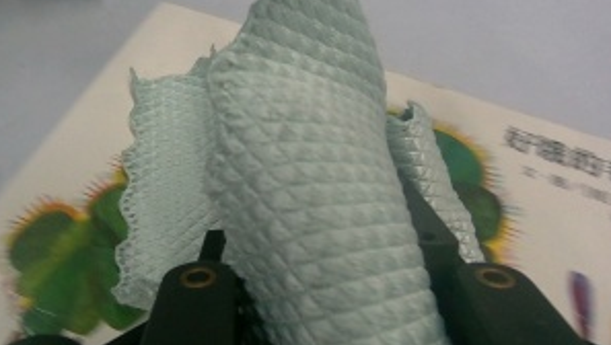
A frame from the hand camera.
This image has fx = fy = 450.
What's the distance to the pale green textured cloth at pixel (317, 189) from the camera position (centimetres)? 7 centimetres
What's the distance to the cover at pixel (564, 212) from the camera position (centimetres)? 12 centimetres
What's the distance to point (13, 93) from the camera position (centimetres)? 16 centimetres
